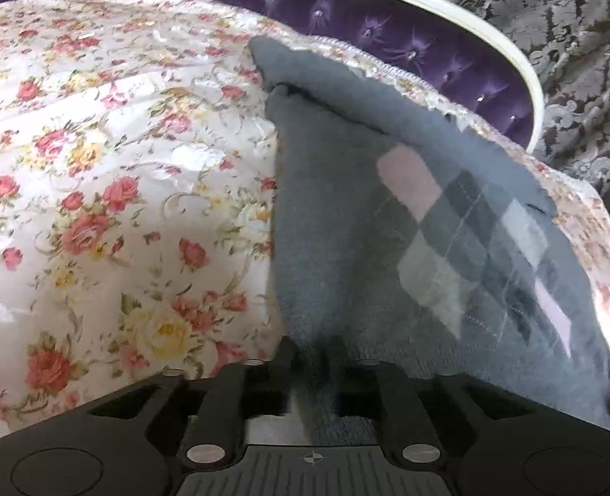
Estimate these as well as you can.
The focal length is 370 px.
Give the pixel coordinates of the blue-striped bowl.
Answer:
The camera can't see the blue-striped bowl from here.
Determine the distance from pixel x=191, y=188 to the grey knit sweater at x=341, y=230. [cm] Tell me briefly.
Answer:
Just about 8.7 centimetres.
Who's farther from the camera here, pixel x=259, y=484 or pixel x=424, y=314? Answer in a sentence.
Answer:
Pixel x=424, y=314 is deeper.
Give me the range from the camera to the floral bedspread at x=97, y=205. [cm] Tell me briefly.
Answer:
Roughly 17.4 centimetres from the viewpoint.
